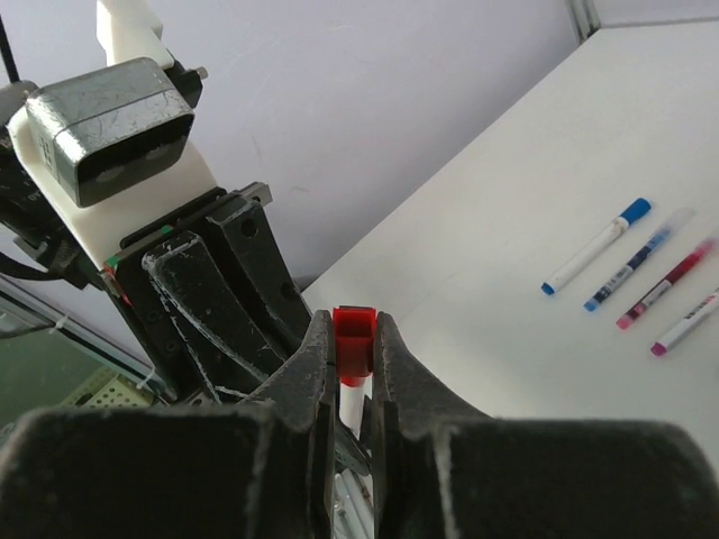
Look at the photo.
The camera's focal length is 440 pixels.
- sideways move needed to align with the blue-capped pen at column 685, row 213? Answer in millimeters. Count right as positive.
= 327
- sideways move needed to align with the white pen at column 675, row 334? Answer in millimeters. Positive means right.
= 263
- sideways move needed to align with the red pen at column 702, row 253? Answer in millimeters. Positive means right.
= 314
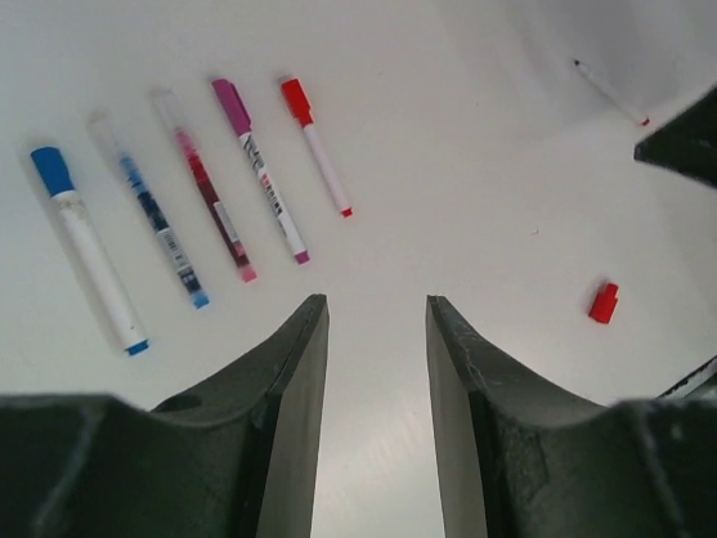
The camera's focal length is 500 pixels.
- sideways move needed to align with the red cap at column 292, row 92? Answer in millimeters. Positive means right.
= -60
- sideways move needed to align with the white pen at column 49, row 162? Answer in millimeters. Count right as positive.
= -208
